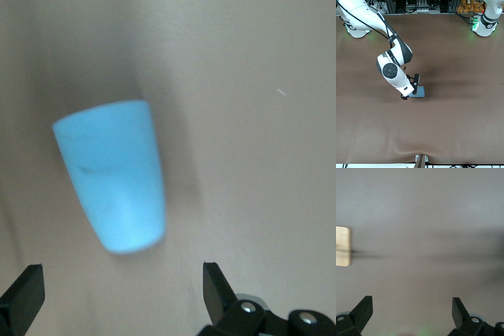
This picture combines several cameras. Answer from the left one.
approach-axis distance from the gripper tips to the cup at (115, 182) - 21 millimeters
